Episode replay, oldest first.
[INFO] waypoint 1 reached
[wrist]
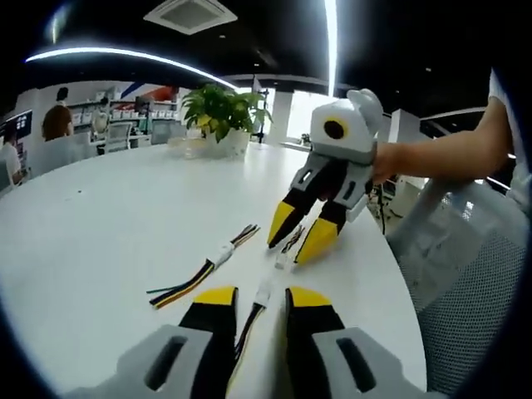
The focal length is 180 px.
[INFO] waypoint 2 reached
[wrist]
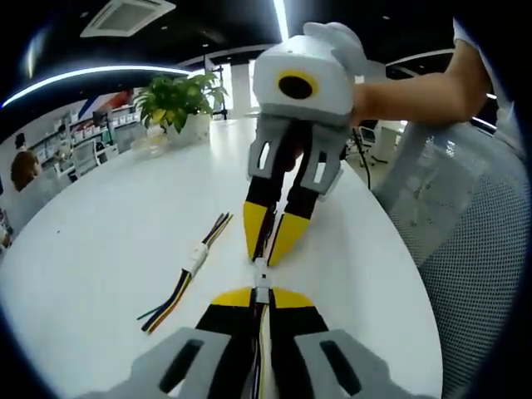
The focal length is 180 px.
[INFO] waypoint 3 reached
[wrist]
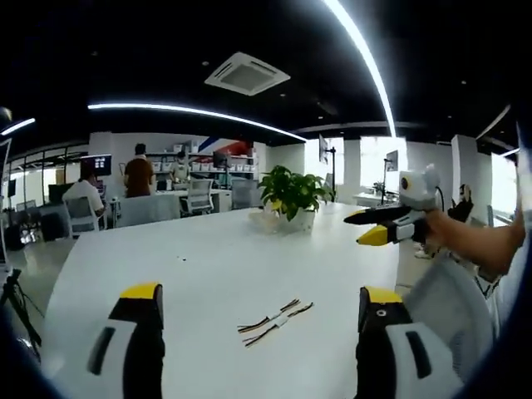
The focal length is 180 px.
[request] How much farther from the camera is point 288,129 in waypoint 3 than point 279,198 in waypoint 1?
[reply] 520.4 centimeters
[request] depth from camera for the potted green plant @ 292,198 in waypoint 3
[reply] about 83.9 centimeters
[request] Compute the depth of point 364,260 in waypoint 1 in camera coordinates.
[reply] about 19.0 centimeters
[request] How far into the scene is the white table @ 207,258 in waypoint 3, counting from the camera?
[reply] about 56.8 centimeters
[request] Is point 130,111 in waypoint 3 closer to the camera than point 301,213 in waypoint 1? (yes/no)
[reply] no
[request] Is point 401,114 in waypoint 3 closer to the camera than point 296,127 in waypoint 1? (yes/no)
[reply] yes
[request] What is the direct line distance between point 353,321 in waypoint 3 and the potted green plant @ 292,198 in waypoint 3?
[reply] about 63.5 centimeters
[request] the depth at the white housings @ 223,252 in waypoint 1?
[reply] about 15.9 centimeters
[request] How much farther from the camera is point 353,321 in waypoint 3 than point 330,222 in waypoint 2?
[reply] 7.5 centimeters
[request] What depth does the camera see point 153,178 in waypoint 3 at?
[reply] about 224.1 centimeters
